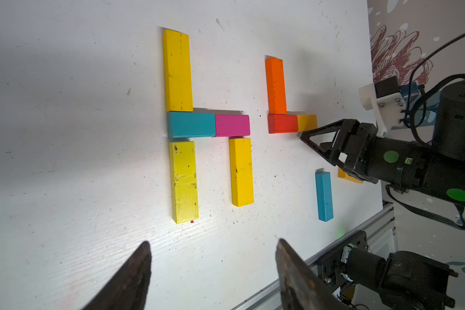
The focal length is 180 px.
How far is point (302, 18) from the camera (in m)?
0.367
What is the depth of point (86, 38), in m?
0.181
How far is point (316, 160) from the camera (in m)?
0.372
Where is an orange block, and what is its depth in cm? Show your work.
Location: (273, 63)
Edges: (273, 57), (278, 113)
Apparent size = √((278 - 273)² + (113 - 57)²) = 56 px
Physical size ≈ 8.8 cm
Distance from the camera = focal length × physical size / apparent size = 180 × 8.8 / 56 = 28.3 cm
